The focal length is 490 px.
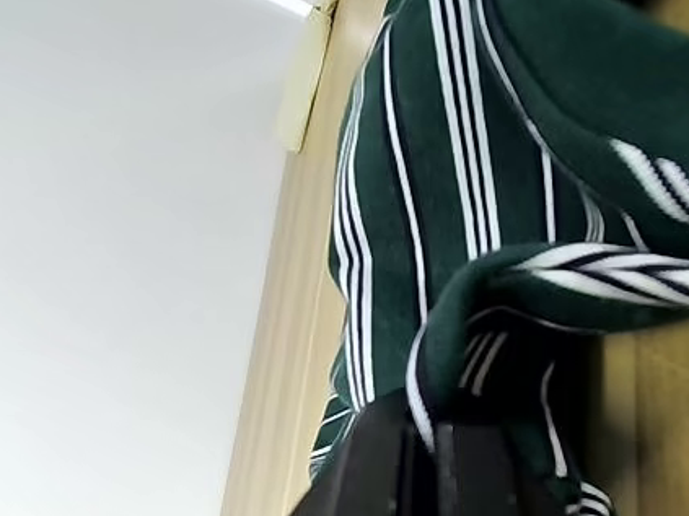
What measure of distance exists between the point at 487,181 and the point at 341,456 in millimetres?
75

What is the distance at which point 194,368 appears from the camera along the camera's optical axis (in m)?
0.688

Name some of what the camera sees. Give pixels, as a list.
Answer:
- T-shirt (577, 243)

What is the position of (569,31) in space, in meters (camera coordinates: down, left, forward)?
(-0.043, -0.043, 0.097)

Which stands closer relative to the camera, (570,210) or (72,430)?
(570,210)

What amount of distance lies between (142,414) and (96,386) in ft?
0.203

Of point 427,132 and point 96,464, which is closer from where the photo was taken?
point 427,132

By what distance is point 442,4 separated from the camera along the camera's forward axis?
0.407ft

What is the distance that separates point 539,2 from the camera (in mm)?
101

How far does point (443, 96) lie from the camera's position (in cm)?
12.5

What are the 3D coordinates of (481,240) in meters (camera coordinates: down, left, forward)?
(-0.004, -0.032, 0.115)

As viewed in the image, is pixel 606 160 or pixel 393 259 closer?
pixel 606 160

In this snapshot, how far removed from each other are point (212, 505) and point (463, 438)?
26.32 inches

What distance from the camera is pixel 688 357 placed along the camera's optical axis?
0.293 feet

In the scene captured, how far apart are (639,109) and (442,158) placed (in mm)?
47

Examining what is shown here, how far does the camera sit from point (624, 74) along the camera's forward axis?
9.2cm

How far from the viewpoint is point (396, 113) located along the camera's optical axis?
0.134m

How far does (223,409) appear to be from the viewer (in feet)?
2.235
